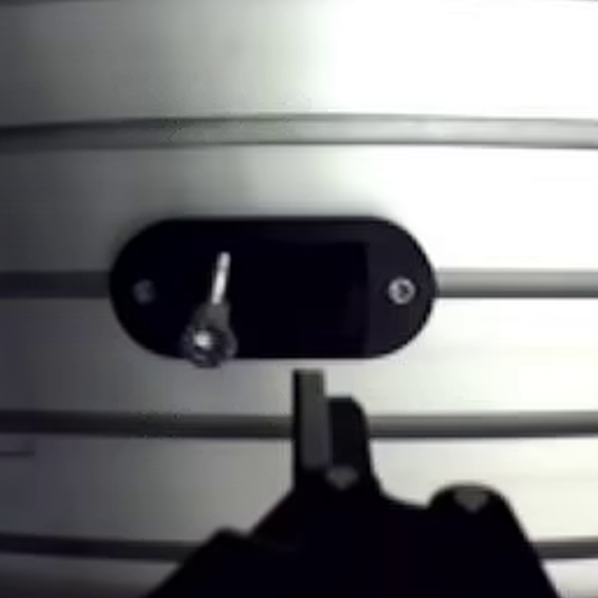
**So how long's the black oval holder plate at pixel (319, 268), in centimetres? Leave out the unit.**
10.4

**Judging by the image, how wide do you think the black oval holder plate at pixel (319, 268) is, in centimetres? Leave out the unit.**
4.3

